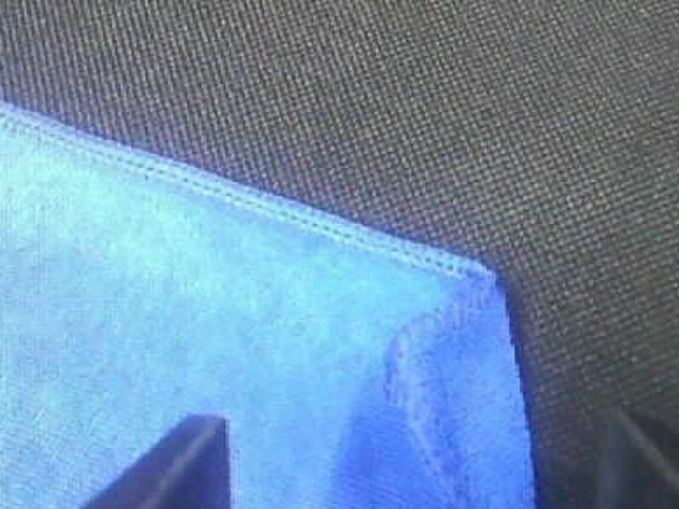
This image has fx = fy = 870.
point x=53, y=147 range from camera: 0.179 m
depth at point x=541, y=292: 0.157 m
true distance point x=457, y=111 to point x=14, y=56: 0.090 m
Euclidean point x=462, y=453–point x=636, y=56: 0.086 m
